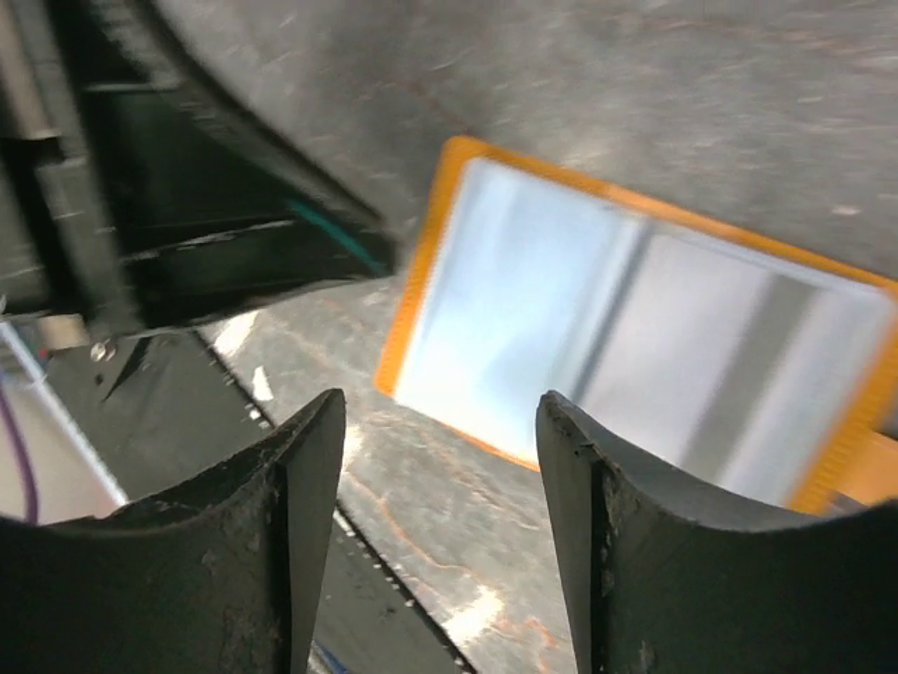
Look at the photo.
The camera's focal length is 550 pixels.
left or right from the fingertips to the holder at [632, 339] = Right
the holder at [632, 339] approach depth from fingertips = 30 mm
